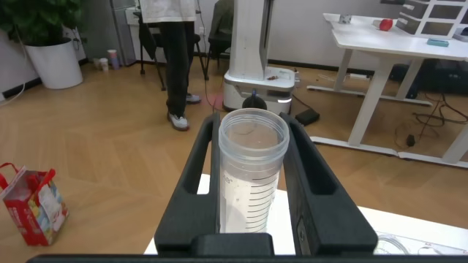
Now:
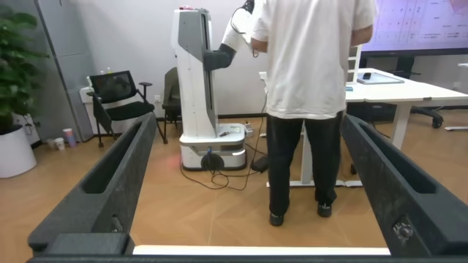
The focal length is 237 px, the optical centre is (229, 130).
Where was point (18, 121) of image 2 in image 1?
[67, 34]
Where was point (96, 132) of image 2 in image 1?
[138, 58]
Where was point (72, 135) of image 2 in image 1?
[115, 57]
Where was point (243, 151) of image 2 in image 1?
[289, 100]
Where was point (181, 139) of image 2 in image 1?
[226, 76]
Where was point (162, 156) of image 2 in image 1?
[202, 92]
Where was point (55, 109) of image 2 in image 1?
[101, 27]
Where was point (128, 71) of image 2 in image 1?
out of view
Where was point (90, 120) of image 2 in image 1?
[133, 45]
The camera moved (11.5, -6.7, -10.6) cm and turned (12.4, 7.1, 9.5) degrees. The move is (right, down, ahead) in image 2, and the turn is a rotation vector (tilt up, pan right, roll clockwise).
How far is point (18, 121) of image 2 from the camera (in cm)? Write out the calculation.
Same point in image 1: (67, 34)
Lens distortion: small
Corrected for the turn = (67, 34) rotated by (-12.4, -7.1, -9.5) degrees = (20, 114)
Shift in y = 114 − 121 = -7 px, too small to triangulate
Depth ≈ 246.3 cm
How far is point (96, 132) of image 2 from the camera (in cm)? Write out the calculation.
Same point in image 1: (138, 58)
Lens distortion: small
Corrected for the turn = (138, 58) rotated by (-12.4, -7.1, -9.5) degrees = (100, 127)
Shift in y = 127 − 132 = -5 px, too small to triangulate
Depth ≈ 300.7 cm
